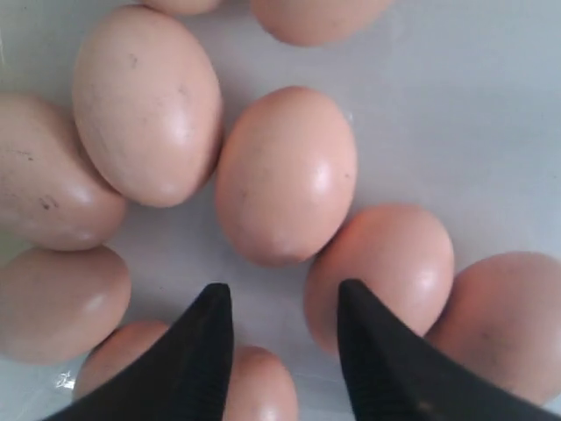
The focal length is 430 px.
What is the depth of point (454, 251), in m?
0.168
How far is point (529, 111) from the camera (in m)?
0.148
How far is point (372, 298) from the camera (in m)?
0.102
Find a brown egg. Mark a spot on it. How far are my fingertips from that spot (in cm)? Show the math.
Where the fingertips would meet: pixel (284, 314), depth ≈ 12.0 cm
Brown egg: pixel (57, 203), depth ≈ 13.0 cm
Ahead = object depth - fingertip depth = 13.0 - 12.0 = 1.0 cm
Right of the fingertips ≈ -6.8 cm
Down from the fingertips ≈ -3.1 cm
Total distance = √(ahead² + right² + down²) = √(1.0² + (-6.8)² + (-3.1)²) = 7.5 cm
